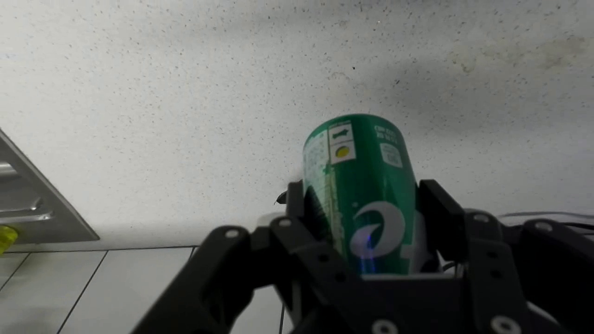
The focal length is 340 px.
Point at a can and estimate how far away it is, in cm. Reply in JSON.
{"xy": [371, 185], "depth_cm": 14.1}
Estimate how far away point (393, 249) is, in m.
0.130
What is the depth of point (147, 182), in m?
0.572
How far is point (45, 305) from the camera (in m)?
0.646
